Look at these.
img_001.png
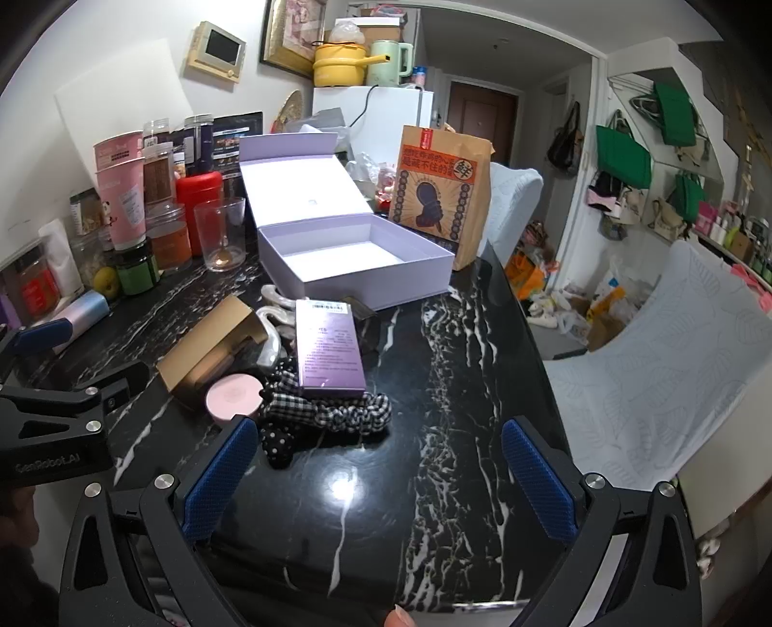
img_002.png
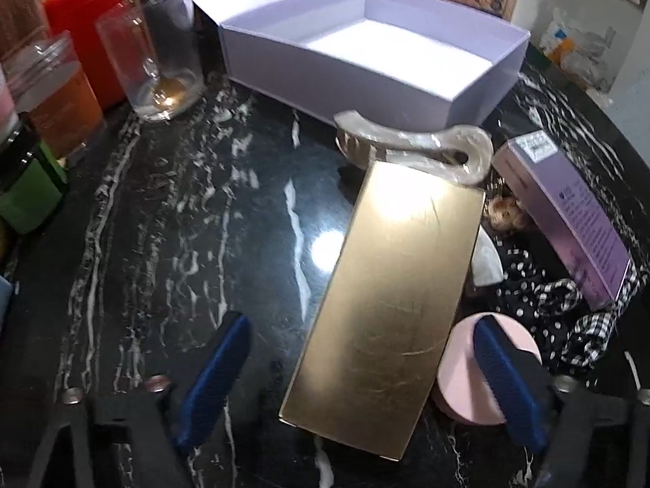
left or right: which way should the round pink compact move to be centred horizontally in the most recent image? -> left
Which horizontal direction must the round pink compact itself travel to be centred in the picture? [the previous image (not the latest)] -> right
